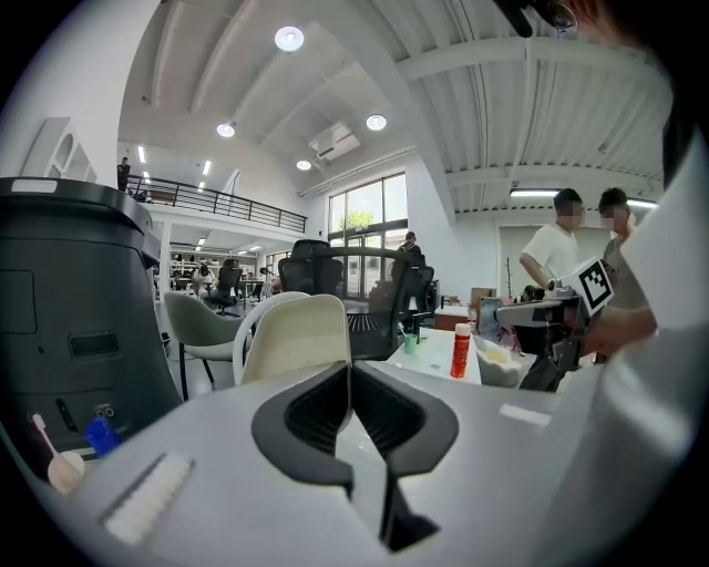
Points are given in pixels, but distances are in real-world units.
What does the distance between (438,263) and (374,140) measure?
440.6 centimetres

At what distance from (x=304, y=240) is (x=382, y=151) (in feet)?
17.017

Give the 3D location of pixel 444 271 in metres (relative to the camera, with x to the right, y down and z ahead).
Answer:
(2.504, -0.235, 4.074)

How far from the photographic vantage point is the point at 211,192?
12.266 ft

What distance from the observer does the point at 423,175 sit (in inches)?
169.14

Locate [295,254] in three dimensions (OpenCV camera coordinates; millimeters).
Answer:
(-423, -205, 1240)

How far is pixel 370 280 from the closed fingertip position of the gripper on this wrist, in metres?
0.673

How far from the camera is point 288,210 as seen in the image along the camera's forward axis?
20.540 feet

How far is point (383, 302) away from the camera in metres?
0.855

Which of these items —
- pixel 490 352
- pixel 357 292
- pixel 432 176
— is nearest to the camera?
pixel 357 292

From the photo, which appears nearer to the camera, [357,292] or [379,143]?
[357,292]

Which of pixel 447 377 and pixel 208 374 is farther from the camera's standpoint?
pixel 208 374

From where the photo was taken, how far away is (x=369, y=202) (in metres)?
5.653

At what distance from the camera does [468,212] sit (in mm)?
3720

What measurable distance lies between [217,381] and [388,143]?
6.562m

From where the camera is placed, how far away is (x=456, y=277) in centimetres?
391.3

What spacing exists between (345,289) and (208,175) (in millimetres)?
6091

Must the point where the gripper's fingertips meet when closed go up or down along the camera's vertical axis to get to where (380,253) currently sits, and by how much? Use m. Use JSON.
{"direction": "up", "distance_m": 0.174}

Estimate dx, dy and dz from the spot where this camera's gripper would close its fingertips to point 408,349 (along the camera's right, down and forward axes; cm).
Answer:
(28.6, 29.6, 67.6)

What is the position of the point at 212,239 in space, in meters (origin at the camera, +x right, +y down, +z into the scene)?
(-4.466, -1.328, 4.416)

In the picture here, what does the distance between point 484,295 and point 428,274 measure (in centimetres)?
286.2

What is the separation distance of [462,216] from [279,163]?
6524mm

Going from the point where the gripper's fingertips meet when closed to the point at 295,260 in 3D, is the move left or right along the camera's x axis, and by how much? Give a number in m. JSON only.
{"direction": "left", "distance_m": 0.422}

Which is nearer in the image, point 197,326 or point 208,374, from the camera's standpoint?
point 197,326

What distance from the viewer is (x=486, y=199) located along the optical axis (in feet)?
9.486

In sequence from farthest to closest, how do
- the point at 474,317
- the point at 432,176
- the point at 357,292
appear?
the point at 474,317 > the point at 432,176 > the point at 357,292

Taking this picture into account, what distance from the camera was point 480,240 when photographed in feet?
11.820
